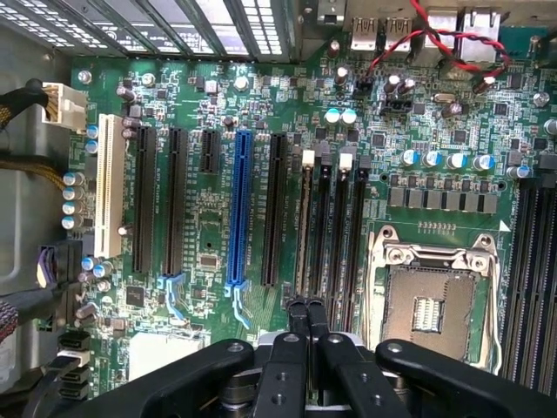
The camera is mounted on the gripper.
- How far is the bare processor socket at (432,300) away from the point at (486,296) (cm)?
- Looks like 3.1 centimeters.
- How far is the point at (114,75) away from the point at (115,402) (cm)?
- Looks like 19.9 centimeters.
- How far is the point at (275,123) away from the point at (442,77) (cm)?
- Looks like 9.8 centimeters.
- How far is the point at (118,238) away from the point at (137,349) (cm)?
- Looks like 7.1 centimeters.
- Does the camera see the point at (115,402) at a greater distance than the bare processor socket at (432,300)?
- no
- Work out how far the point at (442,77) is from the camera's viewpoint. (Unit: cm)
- It's roughly 19.2 centimeters from the lens.
